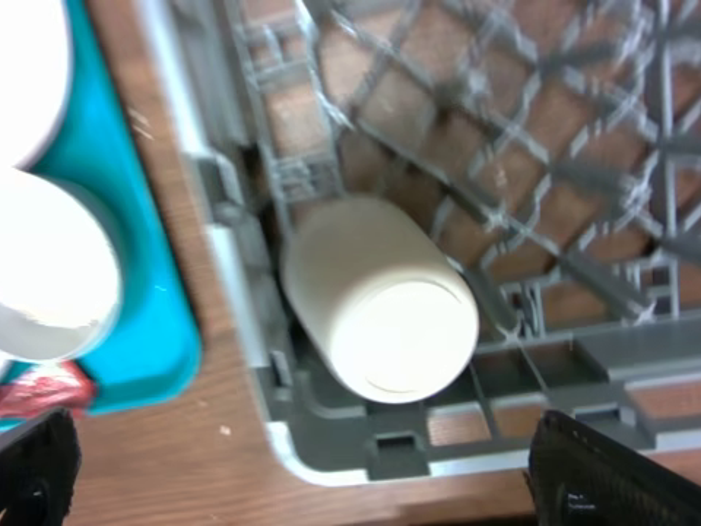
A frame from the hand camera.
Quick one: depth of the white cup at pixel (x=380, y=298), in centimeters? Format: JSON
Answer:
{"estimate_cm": 16.2}
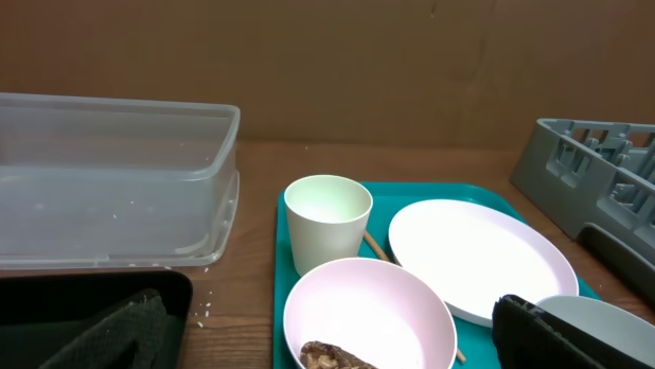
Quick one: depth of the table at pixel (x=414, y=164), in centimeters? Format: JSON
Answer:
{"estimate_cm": 57.6}
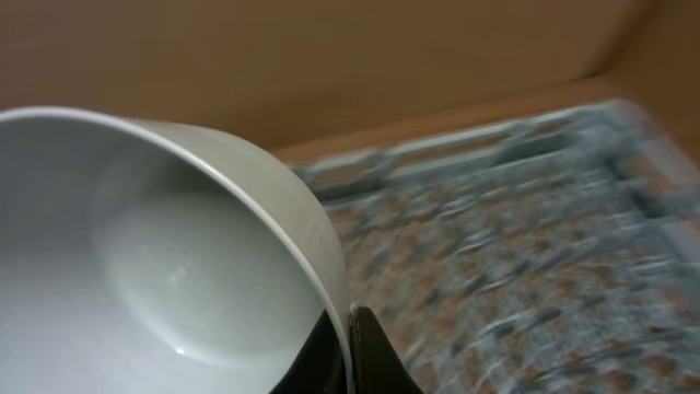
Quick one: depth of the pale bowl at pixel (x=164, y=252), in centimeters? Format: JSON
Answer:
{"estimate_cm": 12.0}
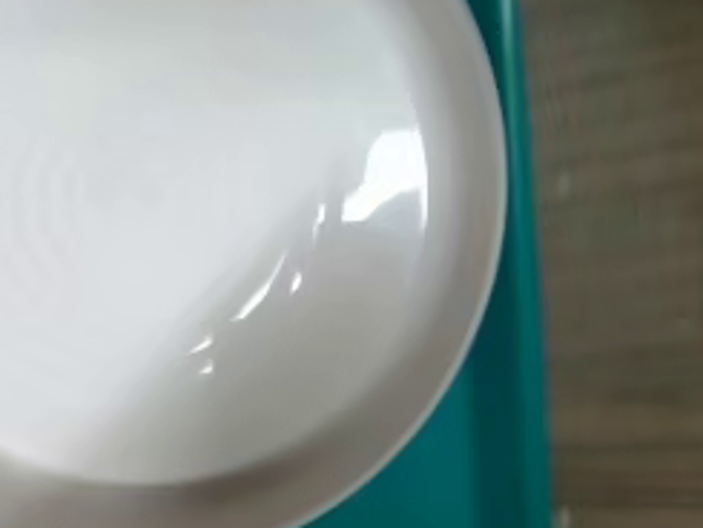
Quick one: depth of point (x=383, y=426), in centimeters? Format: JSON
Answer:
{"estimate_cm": 23.2}
